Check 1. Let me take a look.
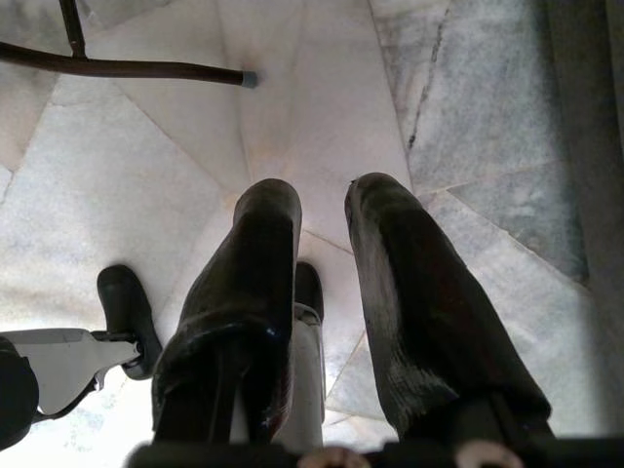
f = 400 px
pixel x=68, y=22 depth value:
614 millimeters
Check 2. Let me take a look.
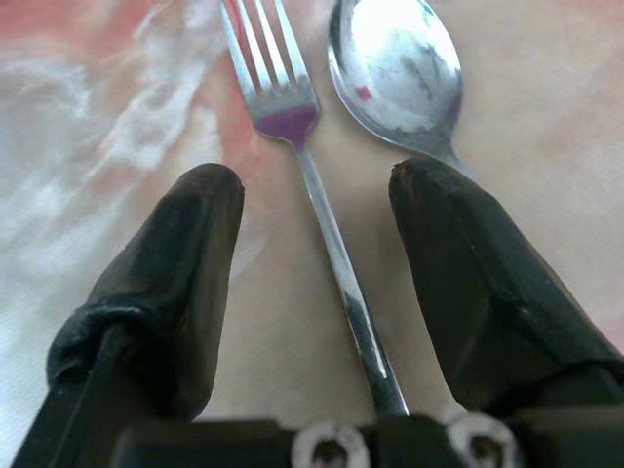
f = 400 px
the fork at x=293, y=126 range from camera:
127 millimeters
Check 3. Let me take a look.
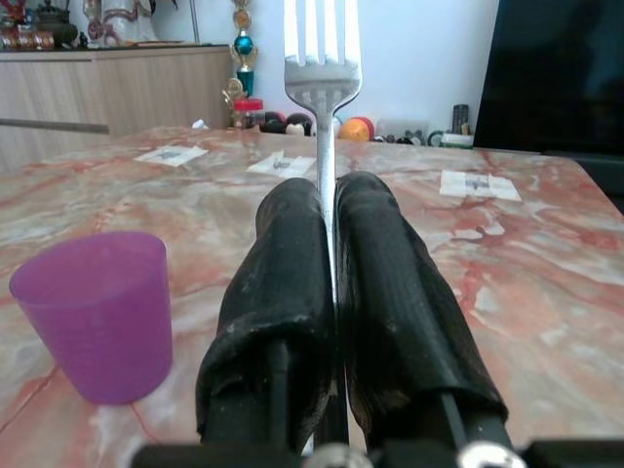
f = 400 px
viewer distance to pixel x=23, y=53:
989 millimeters
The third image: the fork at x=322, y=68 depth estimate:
118 millimeters
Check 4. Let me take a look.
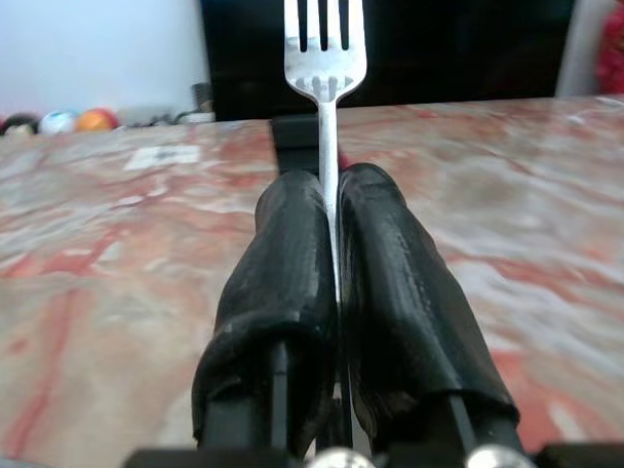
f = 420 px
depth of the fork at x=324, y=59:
114 millimeters
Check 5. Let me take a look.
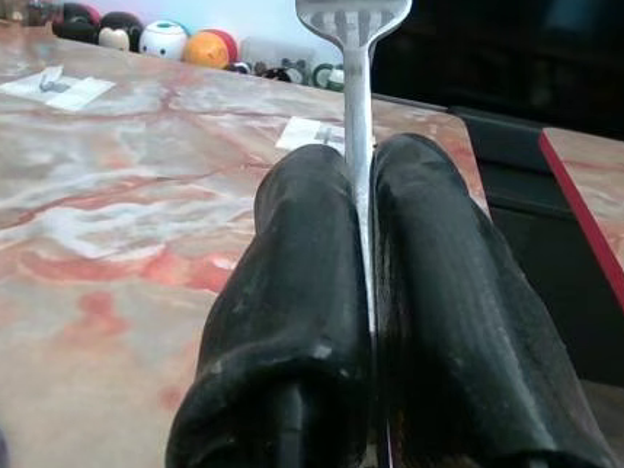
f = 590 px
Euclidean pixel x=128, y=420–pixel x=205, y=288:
108 millimeters
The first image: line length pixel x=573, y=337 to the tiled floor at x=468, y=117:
422 millimeters
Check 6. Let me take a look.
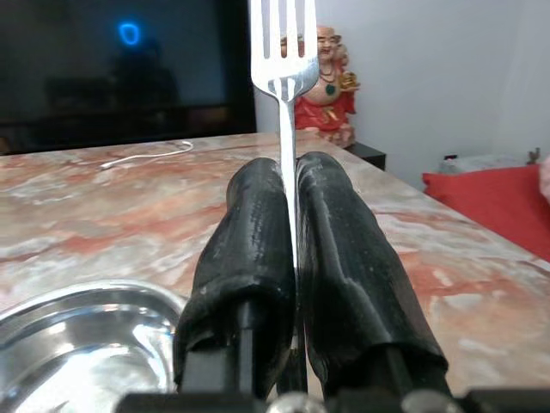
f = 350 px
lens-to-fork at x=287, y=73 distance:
114 millimeters
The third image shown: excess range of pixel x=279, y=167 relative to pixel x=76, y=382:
417 millimeters
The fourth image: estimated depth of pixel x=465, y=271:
306 millimeters
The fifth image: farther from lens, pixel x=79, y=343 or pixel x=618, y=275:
pixel x=618, y=275
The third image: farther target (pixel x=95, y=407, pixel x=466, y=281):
pixel x=466, y=281
